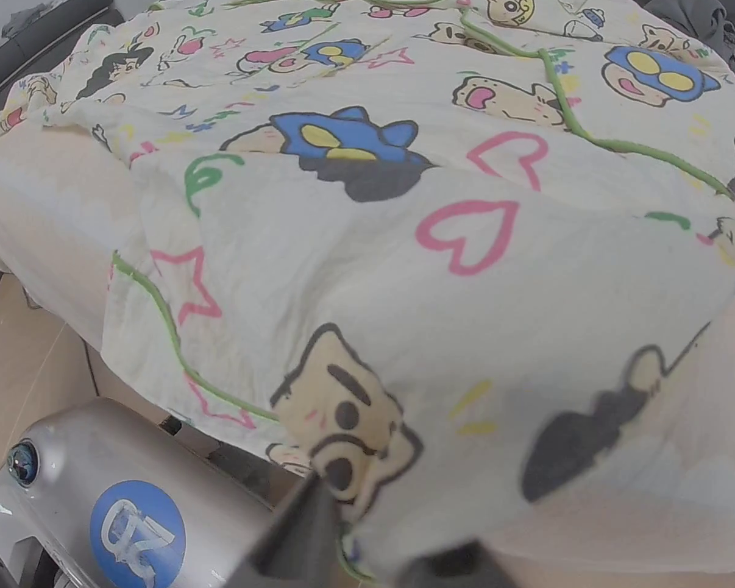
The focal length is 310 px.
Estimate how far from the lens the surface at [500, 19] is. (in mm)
160 millimeters from the camera.
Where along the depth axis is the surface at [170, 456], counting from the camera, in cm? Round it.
It's 23 centimeters away.
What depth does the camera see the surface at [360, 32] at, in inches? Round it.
Maybe 6 inches.
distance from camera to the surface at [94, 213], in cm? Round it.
It's about 10 centimeters away.
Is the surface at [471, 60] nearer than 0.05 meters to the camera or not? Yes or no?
No
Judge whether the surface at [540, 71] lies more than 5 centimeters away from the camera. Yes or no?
Yes
